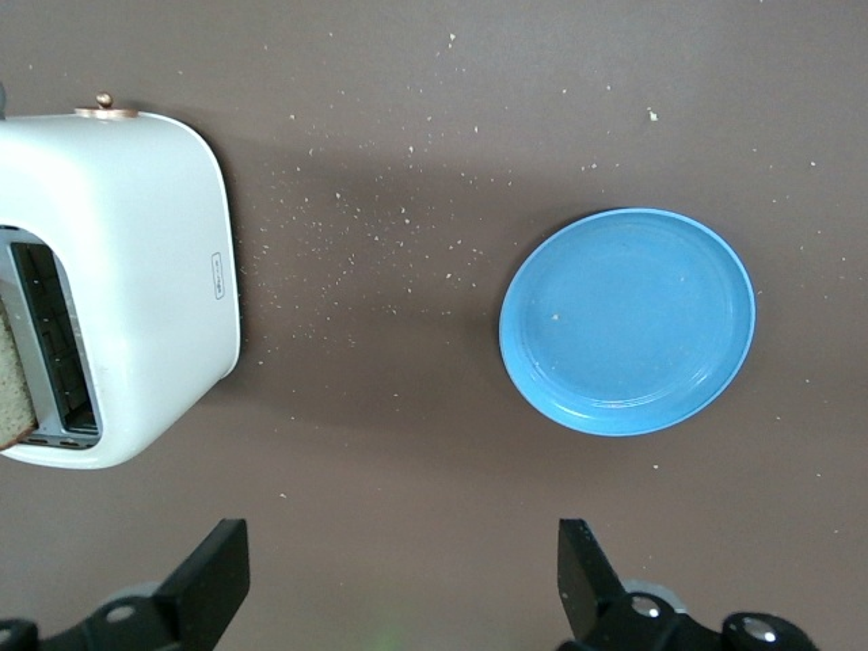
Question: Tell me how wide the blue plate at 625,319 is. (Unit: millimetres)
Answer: 198

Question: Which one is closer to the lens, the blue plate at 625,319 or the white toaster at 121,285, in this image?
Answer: white toaster

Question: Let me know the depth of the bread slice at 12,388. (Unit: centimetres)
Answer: 32.9

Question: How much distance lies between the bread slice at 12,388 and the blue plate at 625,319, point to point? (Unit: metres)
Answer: 0.439

